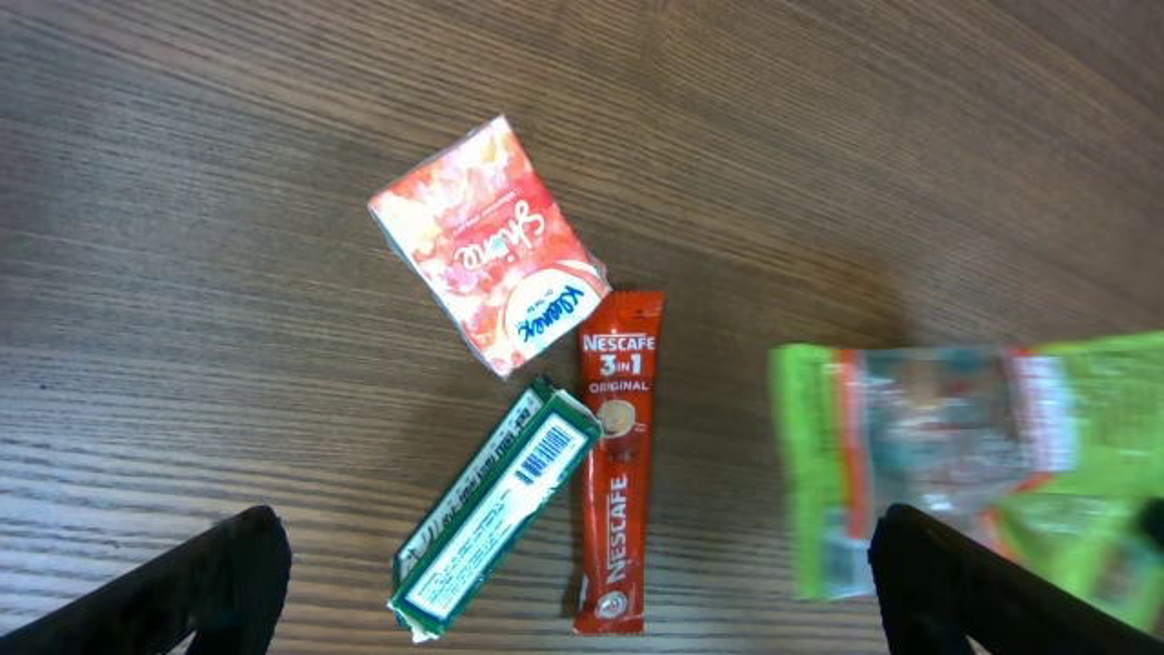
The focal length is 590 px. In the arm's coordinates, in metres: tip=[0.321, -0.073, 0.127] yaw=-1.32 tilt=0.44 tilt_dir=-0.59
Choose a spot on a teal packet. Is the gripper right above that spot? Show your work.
Teal packet: pixel (548, 433)
Where the gripper would land: (461, 356)
Gap right in the image ≈ 0.026 m
Gap up in the image ≈ -0.023 m
Image right, in the arm's axes = (cos(yaw), sin(yaw)) = (cos(-1.32), sin(-1.32)) = (0.248, -0.969)
Image up, in the arm's axes = (-sin(yaw), cos(yaw)) = (0.969, 0.248)
Move = gap right × image right + gap up × image up = 0.026 × (0.248, -0.969) + (-0.023) × (0.969, 0.248) = (-0.016, -0.031) m
New position = tip + move = (0.321, -0.073) + (-0.016, -0.031) = (0.305, -0.104) m
Distance to move = √((-0.016)² + (-0.031)²) = 0.035 m
Lined up (within 0.02 m)? 0.035 ≥ 0.02, so no
